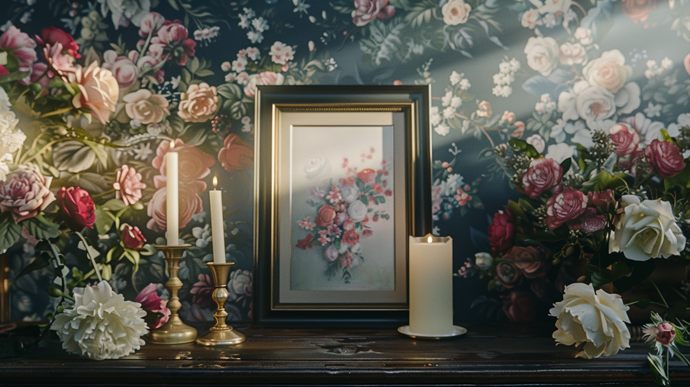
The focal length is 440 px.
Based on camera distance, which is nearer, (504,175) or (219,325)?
(219,325)

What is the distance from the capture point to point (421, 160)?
3.59 feet

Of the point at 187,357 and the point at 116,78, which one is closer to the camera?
the point at 187,357

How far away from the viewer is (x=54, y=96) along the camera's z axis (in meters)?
1.08

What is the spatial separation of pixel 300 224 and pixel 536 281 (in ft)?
1.93

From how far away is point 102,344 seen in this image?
78 cm

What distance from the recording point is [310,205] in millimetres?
1090

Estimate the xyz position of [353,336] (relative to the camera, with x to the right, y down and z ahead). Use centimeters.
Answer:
(2, 31, 95)

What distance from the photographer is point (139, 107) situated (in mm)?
1107

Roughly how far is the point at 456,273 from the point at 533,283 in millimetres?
187

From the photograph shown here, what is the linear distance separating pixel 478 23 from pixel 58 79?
1.04 m

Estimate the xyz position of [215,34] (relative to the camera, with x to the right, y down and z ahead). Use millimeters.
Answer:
(-325, -398, 1116)

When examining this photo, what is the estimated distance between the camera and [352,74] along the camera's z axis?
1.12 metres

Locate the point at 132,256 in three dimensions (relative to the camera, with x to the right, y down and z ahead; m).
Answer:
(-0.52, 0.15, 1.08)

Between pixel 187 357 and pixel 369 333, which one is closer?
pixel 187 357

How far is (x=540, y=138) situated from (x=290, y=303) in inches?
28.9

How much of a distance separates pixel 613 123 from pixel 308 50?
2.56 feet

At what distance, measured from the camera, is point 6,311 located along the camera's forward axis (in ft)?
3.53

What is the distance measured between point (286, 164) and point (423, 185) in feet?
1.12

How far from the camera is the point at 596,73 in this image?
1105 mm

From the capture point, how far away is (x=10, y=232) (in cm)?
92
